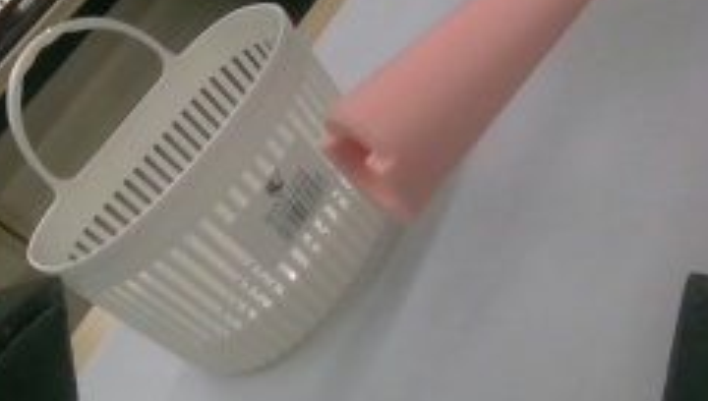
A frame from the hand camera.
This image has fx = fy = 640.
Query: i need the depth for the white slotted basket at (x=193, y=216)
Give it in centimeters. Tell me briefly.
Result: 23.6 centimetres, roughly.
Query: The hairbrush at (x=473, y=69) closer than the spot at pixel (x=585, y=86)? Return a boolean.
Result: True
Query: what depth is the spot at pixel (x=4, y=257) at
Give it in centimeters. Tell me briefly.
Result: About 133.7 centimetres from the camera.
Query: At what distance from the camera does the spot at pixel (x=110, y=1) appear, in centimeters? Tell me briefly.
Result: Estimated at 141.7 centimetres.
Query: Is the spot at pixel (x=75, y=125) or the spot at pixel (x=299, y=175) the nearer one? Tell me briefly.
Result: It looks like the spot at pixel (x=299, y=175) is nearer.
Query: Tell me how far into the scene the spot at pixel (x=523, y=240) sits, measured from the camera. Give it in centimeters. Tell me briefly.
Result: That's 25.4 centimetres.
